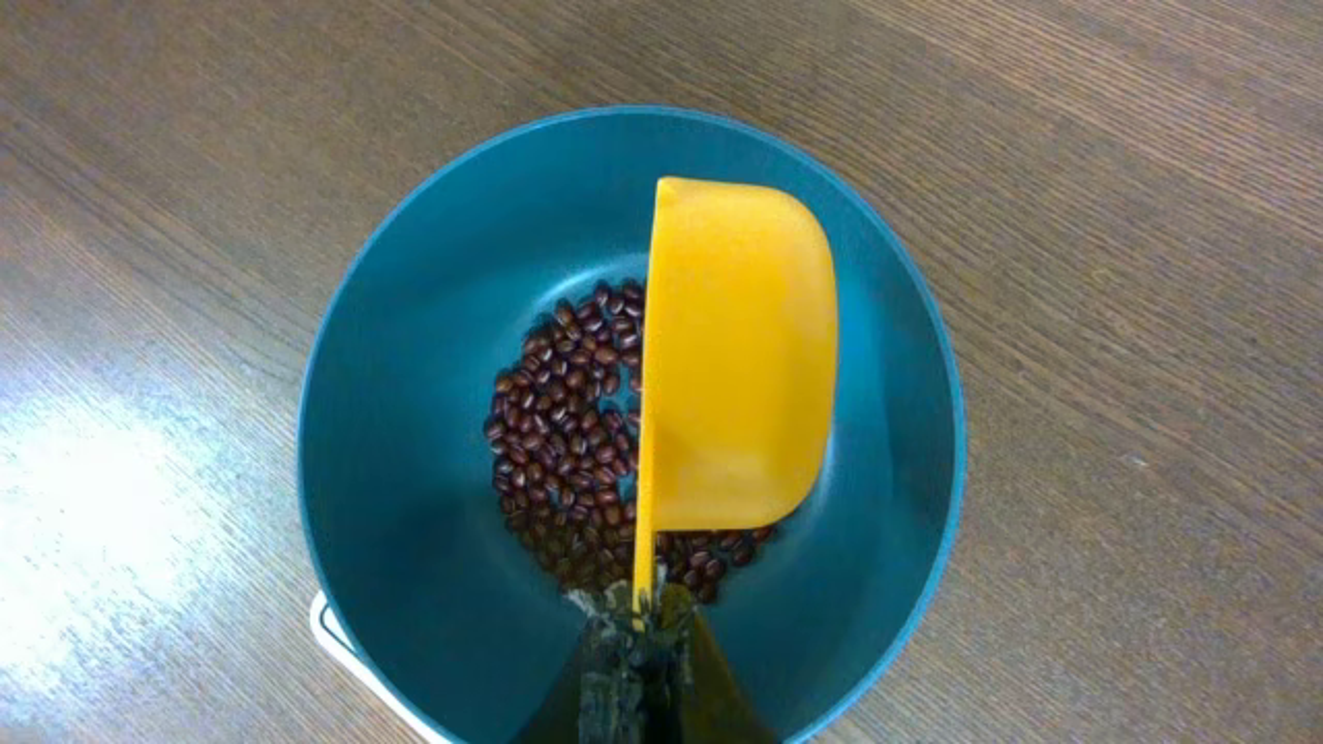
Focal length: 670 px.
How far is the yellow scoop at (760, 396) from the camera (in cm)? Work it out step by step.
Real size ≈ 3.2 cm
Endpoints: (643, 392), (831, 400)
Apparent size = √((831 − 643)² + (400 − 392)²) = 188 px
Distance from the camera = focal length × real size / apparent size = 670 × 3.2 / 188 = 11.4 cm
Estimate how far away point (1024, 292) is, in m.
0.252
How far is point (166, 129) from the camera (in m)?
0.328
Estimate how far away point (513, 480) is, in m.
0.228
